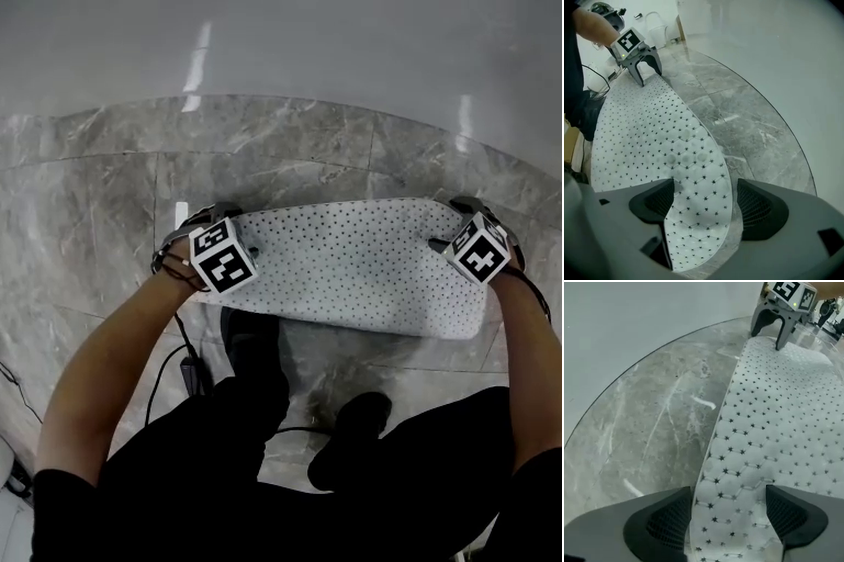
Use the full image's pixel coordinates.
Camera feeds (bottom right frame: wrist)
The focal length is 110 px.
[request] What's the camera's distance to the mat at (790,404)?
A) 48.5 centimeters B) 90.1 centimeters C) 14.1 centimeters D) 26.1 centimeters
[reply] C
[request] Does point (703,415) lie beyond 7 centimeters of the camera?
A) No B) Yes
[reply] B
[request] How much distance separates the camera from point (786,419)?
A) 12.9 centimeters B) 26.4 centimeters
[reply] A
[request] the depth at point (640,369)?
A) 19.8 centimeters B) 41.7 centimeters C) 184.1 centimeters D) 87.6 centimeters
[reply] A
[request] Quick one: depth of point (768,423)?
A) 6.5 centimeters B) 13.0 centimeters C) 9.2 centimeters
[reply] B
